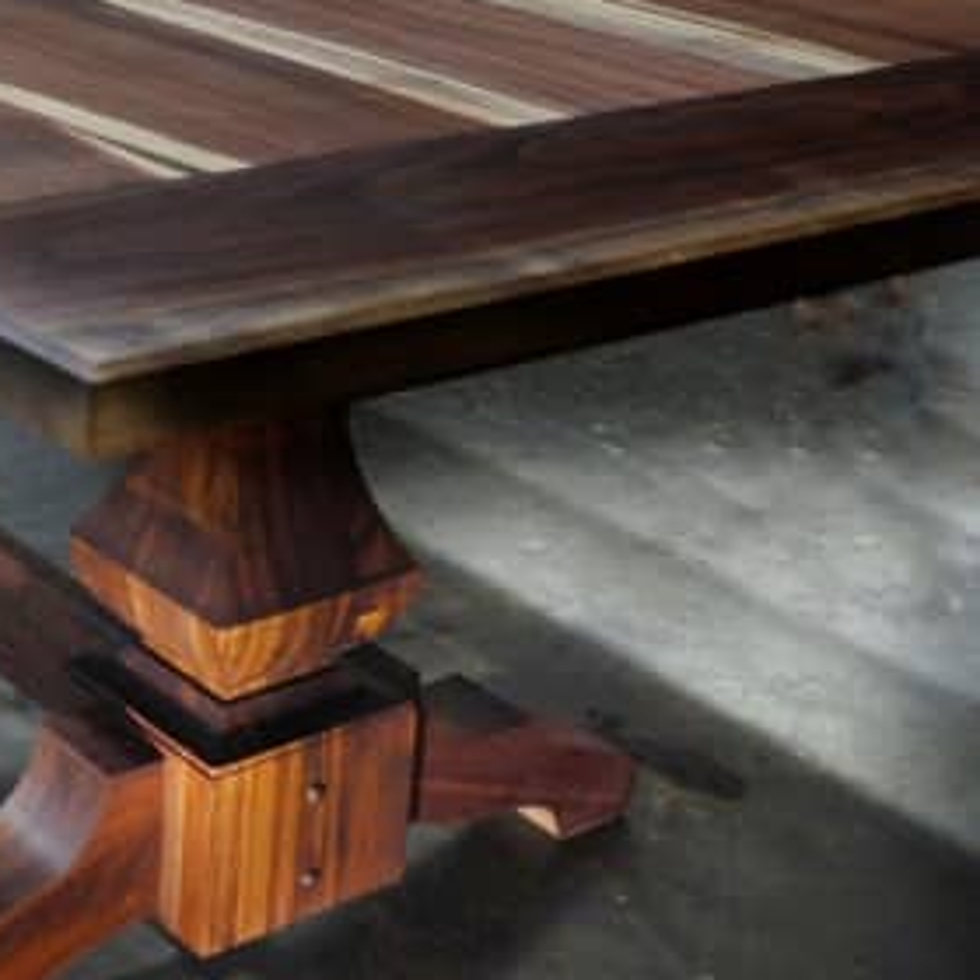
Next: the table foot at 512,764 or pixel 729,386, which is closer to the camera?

the table foot at 512,764

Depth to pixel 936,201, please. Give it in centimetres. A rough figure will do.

425 cm

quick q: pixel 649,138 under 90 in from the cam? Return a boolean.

false

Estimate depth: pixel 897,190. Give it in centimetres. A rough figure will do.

423 cm

